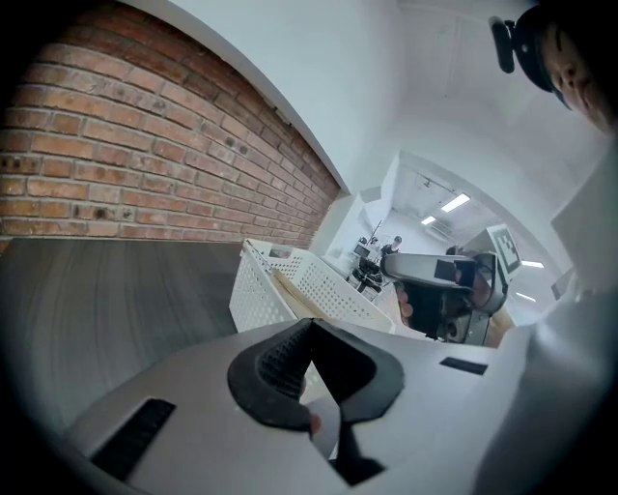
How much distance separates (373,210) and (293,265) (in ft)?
8.743

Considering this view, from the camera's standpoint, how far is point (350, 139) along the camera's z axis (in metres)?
0.837

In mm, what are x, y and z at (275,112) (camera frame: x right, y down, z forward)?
(-150, -607, 511)

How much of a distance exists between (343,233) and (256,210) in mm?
1079

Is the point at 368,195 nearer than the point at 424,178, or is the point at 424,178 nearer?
the point at 368,195

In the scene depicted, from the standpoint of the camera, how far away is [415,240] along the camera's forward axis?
16.553 ft

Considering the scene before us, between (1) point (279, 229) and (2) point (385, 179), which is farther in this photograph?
(2) point (385, 179)

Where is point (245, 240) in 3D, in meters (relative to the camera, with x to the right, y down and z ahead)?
(-0.148, -0.016, 0.326)

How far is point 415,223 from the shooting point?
5.041 metres

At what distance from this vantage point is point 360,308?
1.200ft

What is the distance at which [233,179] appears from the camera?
56.2 centimetres

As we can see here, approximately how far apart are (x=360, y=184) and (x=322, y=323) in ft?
4.897

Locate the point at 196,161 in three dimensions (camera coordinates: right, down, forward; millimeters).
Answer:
(-405, -307, 404)

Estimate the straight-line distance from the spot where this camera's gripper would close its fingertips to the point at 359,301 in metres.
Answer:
0.308

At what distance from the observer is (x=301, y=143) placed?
735 millimetres

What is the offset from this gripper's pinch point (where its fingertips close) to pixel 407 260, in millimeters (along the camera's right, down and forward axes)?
(92, -40, 20)

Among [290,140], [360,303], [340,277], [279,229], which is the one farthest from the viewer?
[279,229]

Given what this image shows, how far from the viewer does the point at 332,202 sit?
145.3cm

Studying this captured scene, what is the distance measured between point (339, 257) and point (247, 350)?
5.646 ft

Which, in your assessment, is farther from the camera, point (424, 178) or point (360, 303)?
point (424, 178)

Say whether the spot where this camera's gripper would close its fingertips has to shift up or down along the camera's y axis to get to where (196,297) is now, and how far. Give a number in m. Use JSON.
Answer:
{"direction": "down", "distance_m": 0.088}

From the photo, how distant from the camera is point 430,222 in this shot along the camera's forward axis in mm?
4642

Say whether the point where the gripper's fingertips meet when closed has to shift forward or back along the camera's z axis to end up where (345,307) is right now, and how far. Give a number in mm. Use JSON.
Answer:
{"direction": "forward", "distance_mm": 284}

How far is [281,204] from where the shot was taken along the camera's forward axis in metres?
0.899

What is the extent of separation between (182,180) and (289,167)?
1.817 feet

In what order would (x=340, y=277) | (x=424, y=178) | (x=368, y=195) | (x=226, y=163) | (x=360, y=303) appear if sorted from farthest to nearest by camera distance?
(x=424, y=178), (x=368, y=195), (x=226, y=163), (x=340, y=277), (x=360, y=303)

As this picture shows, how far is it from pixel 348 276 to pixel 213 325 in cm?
114.6
